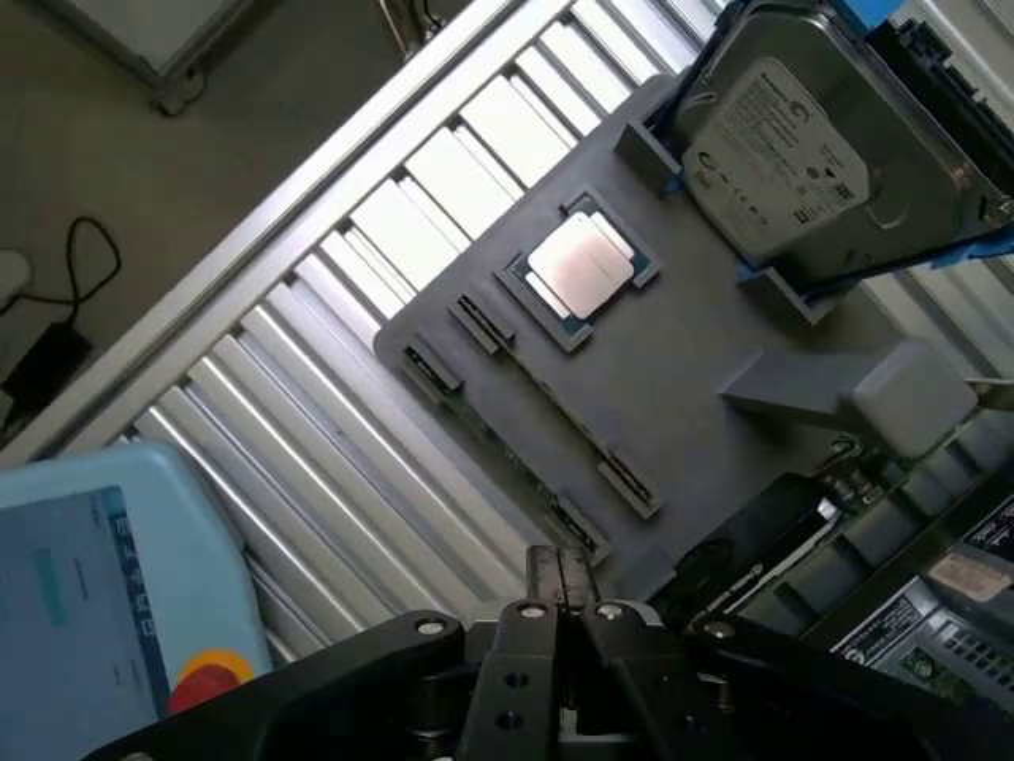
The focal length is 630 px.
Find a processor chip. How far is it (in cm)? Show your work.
Location: (579, 262)
Endpoints: (552, 292), (615, 233)
Size in the image = sqrt((615 - 552)^2 + (292 - 233)^2) = 86 px
True size ≈ 4.3 cm
Distance from the camera = focal length * true size / size in the image = 630 * 4.3 / 86 = 31.5 cm
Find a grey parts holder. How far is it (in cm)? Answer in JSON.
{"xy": [607, 427], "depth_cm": 32.2}
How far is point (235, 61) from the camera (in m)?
1.153
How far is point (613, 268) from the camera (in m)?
0.306
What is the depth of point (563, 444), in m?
0.324
